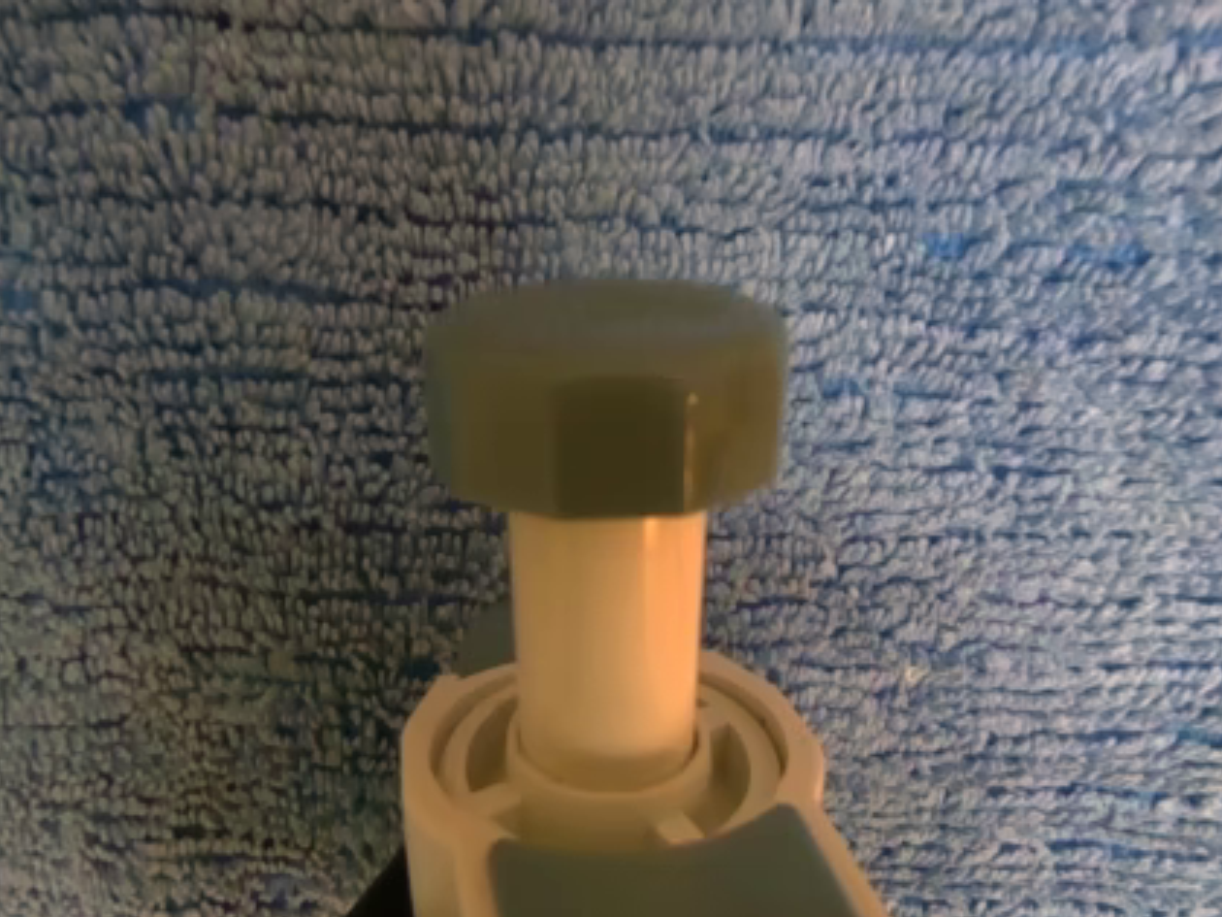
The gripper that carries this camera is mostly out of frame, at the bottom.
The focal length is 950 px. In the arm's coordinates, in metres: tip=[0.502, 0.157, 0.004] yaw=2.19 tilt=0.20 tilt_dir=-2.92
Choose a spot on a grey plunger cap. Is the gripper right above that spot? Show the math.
Grey plunger cap: at (606, 379)
Going straight down, the gripper lands at: (572, 847)
Gap right in the picture: about 0.003 m
Gap up in the picture: about 0.053 m
Picture right, in the arm's axes = (cos(yaw), sin(yaw)) = (cos(2.19), sin(2.19)) = (-0.580, 0.814)
Picture up, in the arm's axes = (-sin(yaw), cos(yaw)) = (-0.814, -0.580)
Move = gap right * picture right + gap up * picture up = 0.003 * (-0.580, 0.814) + 0.053 * (-0.814, -0.580) = (-0.045, -0.028) m
New position = tip + move = (0.502, 0.157) + (-0.045, -0.028) = (0.457, 0.129) m
Distance to move = sqrt((-0.045)^2 + (-0.028)^2) = 0.053 m
Lined up (within 0.02 m)? 0.053 >= 0.02, so no
